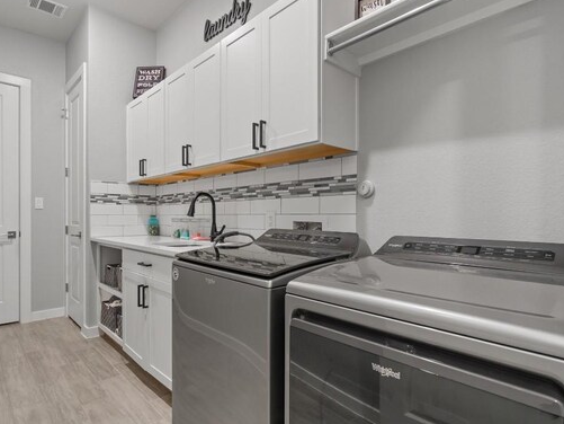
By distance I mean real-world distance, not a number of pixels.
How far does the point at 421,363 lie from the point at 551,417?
210 mm

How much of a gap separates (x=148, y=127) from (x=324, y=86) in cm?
183

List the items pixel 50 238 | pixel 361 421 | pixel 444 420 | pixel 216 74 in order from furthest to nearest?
pixel 50 238 > pixel 216 74 > pixel 361 421 > pixel 444 420

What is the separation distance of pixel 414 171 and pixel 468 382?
3.11 ft

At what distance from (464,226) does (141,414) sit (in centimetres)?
184

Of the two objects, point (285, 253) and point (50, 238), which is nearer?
point (285, 253)

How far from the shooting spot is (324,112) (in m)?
1.48

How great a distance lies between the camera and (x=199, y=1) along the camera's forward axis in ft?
8.85

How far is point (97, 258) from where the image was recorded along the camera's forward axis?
2.88 m

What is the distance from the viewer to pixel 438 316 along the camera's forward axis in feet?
2.40

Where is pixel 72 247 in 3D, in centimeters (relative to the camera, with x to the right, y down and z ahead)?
(-210, 36, 321)

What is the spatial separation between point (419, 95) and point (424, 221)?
52cm

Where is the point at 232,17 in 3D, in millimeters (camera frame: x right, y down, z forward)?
(-350, -1346, 2341)

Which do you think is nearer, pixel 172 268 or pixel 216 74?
pixel 172 268

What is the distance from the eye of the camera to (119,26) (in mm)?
3055

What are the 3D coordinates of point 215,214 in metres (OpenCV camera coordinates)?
(-0.49, 0.02, 2.46)

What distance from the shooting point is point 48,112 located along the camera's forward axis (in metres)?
3.34

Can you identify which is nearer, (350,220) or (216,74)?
(350,220)

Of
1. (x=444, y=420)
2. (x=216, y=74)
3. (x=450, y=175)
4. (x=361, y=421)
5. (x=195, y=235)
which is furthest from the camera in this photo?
(x=195, y=235)

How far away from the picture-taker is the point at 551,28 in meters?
1.16

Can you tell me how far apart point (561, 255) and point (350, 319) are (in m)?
0.69

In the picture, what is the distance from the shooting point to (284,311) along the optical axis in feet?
3.66

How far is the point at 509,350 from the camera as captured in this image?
644 millimetres
